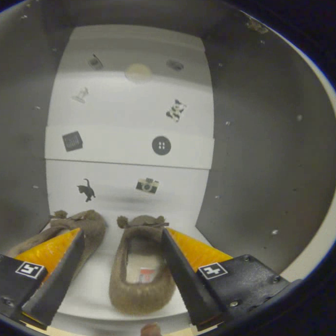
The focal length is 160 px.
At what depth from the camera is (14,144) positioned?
0.132 meters

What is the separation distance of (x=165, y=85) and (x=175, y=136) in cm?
12.2

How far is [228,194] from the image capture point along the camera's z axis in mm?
268

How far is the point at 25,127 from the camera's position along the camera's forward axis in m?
0.153

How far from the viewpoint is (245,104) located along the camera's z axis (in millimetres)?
225

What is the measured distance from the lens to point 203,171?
0.327m

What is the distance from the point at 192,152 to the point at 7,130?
31.7 centimetres

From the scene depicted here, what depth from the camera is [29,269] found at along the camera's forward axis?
4.1 cm

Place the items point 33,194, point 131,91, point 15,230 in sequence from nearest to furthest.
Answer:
point 15,230 → point 33,194 → point 131,91

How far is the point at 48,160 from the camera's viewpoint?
0.231 metres

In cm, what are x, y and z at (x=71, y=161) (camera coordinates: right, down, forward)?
(-17.3, -1.4, 24.6)

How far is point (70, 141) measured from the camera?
0.787ft

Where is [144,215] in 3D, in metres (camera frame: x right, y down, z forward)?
(-0.044, 0.109, 0.298)

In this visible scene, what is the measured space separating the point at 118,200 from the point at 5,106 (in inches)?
10.60

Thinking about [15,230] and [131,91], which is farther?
[131,91]

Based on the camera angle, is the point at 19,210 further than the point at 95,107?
No

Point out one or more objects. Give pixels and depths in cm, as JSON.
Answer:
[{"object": "white shelf strip", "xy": [127, 146], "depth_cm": 27.2}, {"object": "white back panel", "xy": [129, 109], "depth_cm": 26.4}]

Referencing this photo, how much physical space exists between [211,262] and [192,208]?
249mm
